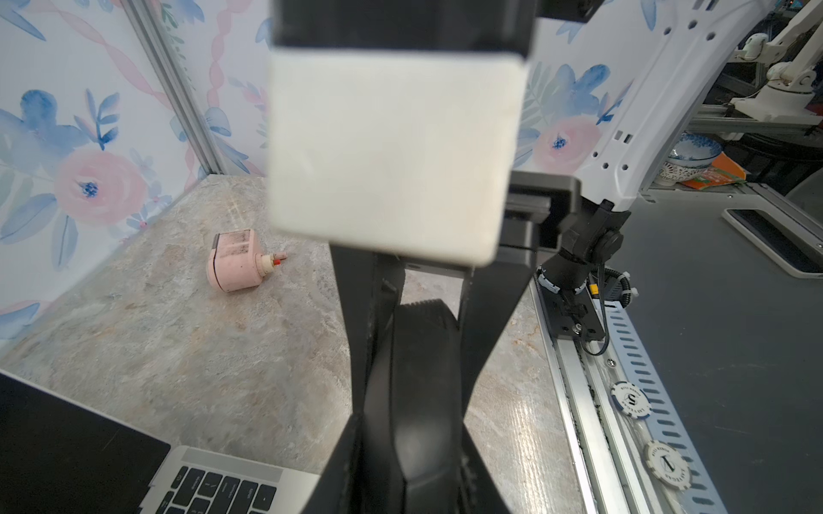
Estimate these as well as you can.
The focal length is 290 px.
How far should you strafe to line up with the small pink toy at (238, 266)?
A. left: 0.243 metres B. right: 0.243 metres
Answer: A
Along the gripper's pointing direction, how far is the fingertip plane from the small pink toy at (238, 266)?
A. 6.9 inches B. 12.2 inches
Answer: B
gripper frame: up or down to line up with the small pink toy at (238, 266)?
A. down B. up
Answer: A
